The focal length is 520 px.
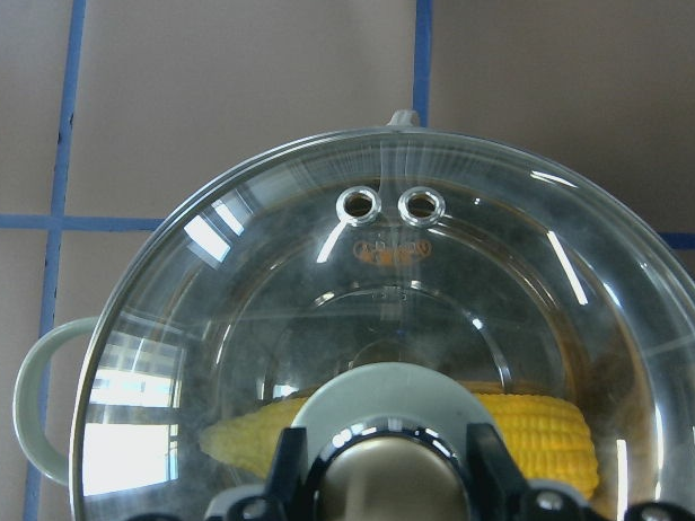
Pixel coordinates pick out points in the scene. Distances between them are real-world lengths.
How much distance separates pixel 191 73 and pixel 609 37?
0.275 meters

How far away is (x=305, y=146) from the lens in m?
0.202

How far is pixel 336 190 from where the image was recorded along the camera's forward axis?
0.221m

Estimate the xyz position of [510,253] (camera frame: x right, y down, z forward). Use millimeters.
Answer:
(77, -3, 245)

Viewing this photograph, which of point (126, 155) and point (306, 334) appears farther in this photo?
point (126, 155)

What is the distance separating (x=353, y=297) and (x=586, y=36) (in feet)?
0.749

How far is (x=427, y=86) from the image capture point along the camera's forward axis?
337 millimetres

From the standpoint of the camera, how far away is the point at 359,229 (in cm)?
24.4

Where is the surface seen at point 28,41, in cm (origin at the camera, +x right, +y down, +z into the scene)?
(-22.8, -15.7, 37.1)

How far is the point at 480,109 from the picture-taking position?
33.2 cm

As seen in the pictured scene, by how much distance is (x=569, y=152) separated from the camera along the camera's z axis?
1.064 ft

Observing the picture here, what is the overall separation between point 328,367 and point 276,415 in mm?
41

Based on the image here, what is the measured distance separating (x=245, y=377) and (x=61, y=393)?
166 millimetres

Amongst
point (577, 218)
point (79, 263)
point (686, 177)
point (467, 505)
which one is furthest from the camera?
point (79, 263)

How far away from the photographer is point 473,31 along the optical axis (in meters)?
0.337

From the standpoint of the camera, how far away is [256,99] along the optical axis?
13.72 inches

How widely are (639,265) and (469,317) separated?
0.327ft

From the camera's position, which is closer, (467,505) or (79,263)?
(467,505)

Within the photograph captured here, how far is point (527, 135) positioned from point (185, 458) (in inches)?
10.51

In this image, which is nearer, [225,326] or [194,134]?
[225,326]

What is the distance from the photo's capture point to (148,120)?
0.355 m

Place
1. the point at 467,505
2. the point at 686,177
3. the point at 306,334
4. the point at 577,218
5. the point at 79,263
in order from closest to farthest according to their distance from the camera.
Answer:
the point at 467,505 → the point at 577,218 → the point at 306,334 → the point at 686,177 → the point at 79,263

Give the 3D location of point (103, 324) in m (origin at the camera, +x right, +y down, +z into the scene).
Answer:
(-0.095, 0.025, 0.203)
